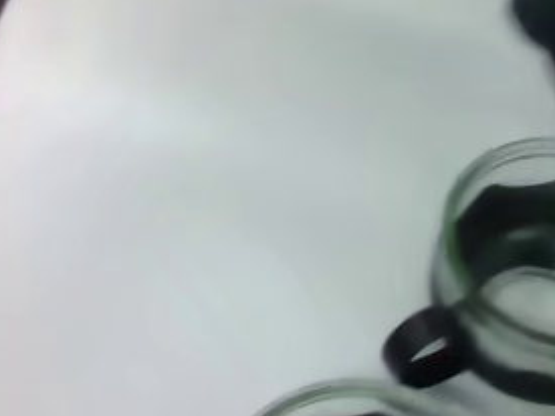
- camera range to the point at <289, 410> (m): 0.323
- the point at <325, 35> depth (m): 0.457
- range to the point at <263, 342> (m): 0.381
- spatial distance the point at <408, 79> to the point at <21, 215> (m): 0.145
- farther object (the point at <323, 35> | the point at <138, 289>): point at <323, 35>
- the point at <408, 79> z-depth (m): 0.446
